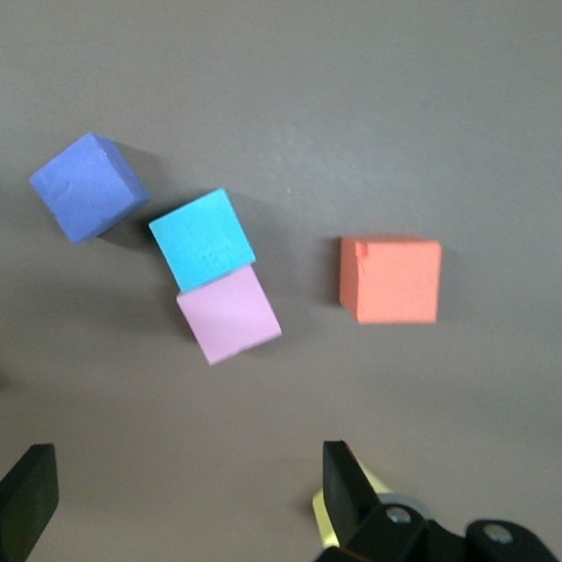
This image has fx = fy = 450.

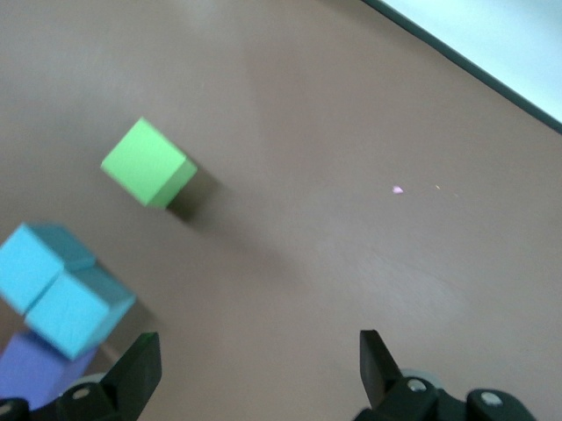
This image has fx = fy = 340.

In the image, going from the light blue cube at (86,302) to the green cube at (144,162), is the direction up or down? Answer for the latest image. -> up
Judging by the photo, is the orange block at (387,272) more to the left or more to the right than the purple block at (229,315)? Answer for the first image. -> right
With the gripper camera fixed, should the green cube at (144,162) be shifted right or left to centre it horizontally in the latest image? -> right
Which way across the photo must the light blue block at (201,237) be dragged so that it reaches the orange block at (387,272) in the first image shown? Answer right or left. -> right
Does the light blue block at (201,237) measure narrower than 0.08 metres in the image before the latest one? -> yes
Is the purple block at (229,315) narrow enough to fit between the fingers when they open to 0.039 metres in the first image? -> no
